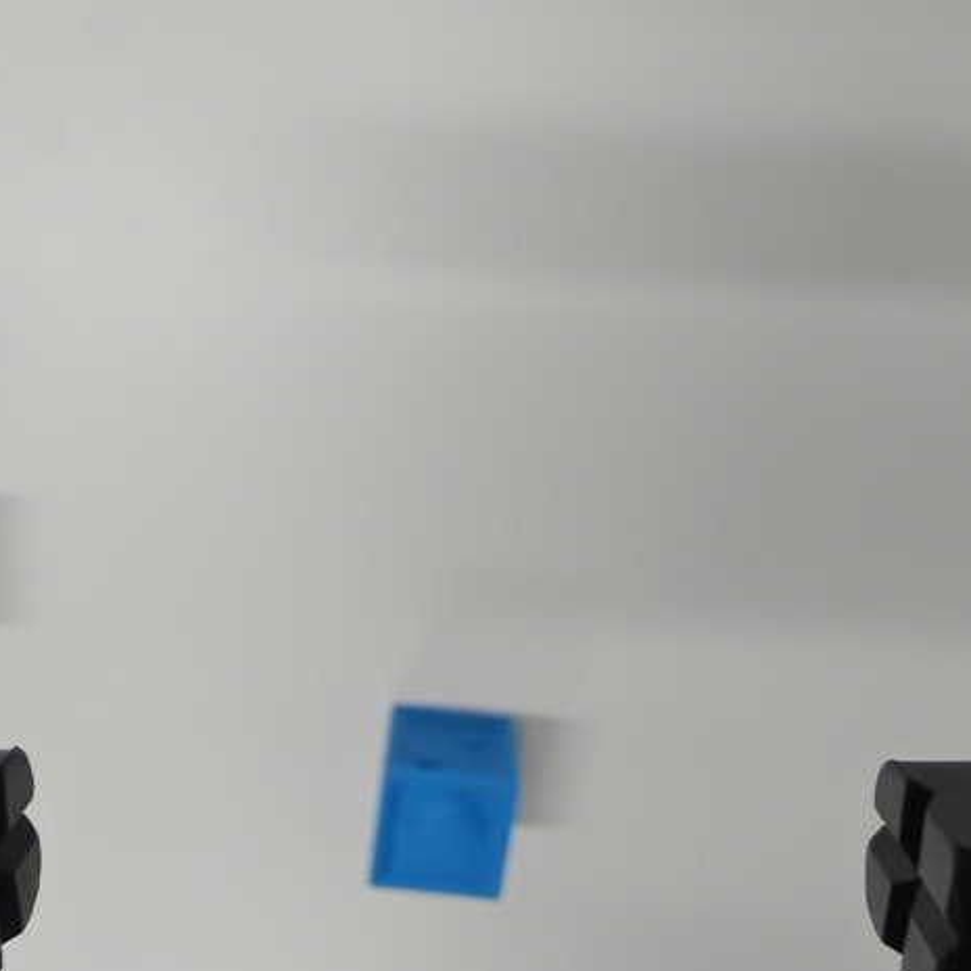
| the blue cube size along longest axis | 3 inches. |
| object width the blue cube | 2 inches. |
